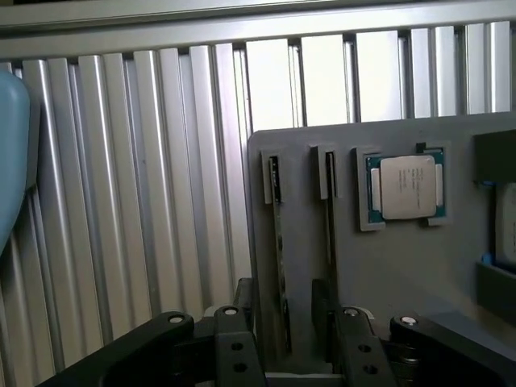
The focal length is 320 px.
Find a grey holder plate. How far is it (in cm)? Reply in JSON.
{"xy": [405, 266], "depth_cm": 23.1}
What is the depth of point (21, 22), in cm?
22.6
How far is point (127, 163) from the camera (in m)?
0.24
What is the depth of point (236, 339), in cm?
8.8
